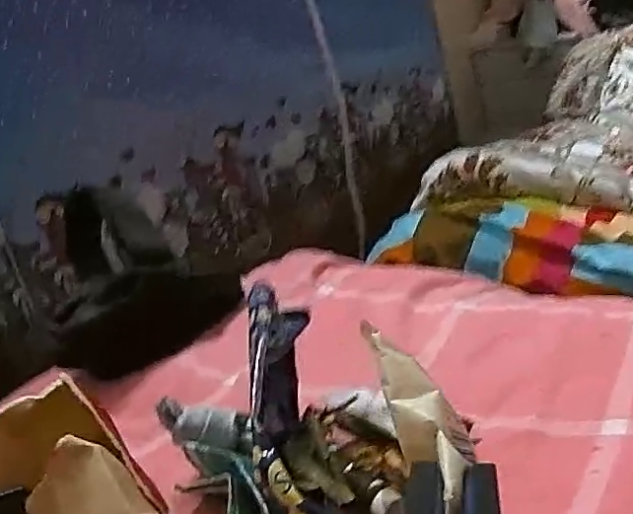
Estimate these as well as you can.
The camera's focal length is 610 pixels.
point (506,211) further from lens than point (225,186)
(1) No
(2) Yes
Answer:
(1)
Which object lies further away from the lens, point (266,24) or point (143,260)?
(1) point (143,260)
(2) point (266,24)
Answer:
(2)
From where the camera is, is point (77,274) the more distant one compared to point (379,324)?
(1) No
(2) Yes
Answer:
(2)
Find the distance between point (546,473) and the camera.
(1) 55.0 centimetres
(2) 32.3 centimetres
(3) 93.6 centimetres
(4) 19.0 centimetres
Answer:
(4)
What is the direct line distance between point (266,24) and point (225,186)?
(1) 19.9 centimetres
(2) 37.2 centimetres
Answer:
(2)
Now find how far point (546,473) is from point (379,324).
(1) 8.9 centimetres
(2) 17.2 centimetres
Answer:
(2)
